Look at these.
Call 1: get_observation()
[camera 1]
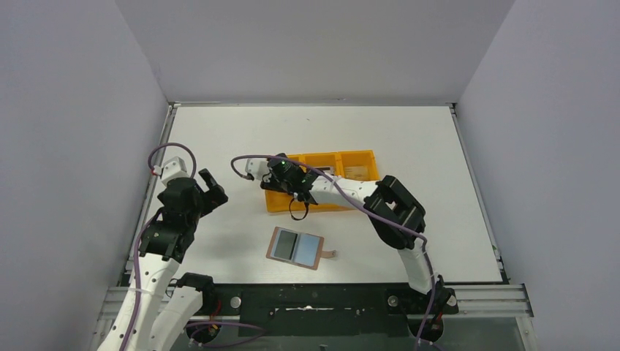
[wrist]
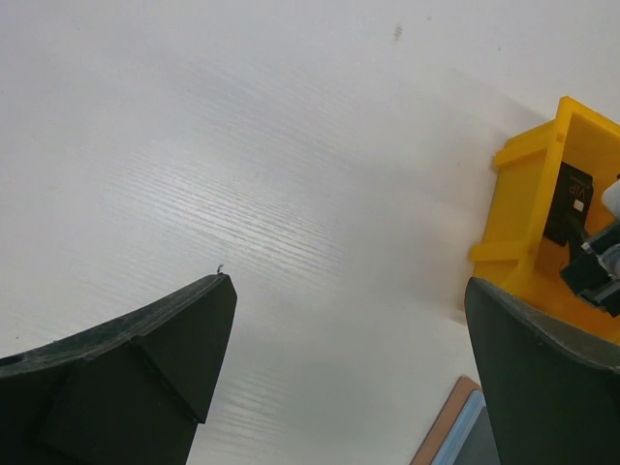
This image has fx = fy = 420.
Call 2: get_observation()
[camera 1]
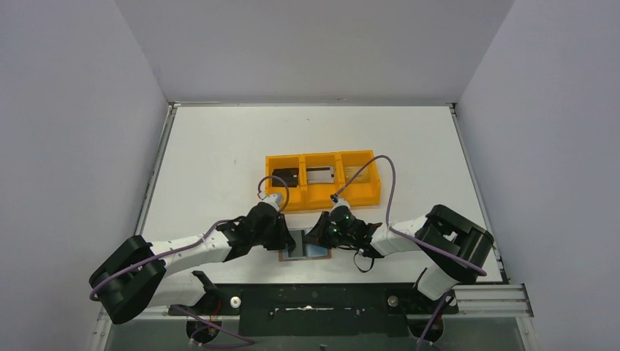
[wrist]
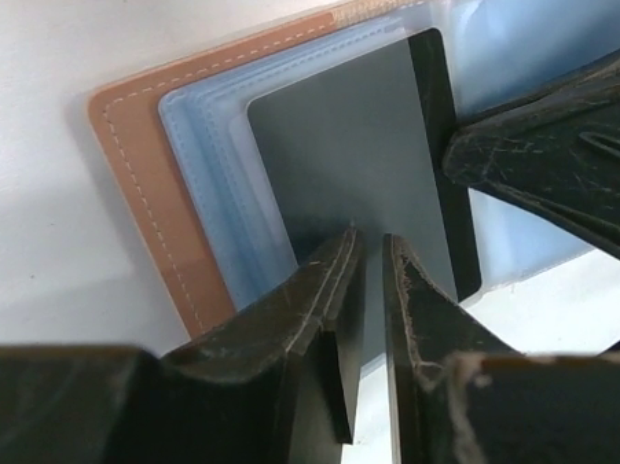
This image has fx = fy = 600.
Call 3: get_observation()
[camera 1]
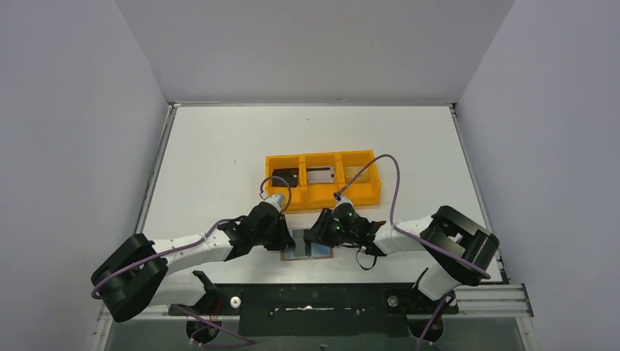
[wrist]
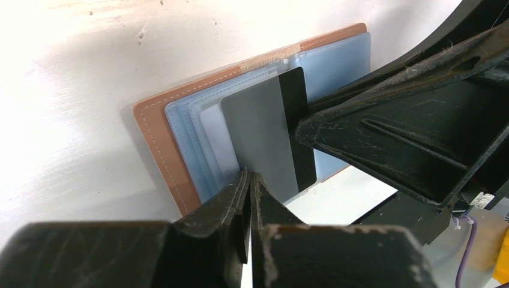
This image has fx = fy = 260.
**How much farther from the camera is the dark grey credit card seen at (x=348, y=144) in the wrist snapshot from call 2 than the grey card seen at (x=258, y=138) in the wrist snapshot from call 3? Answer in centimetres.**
2.4cm

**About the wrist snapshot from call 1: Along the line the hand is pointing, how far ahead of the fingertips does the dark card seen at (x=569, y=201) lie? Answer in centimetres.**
19.3cm

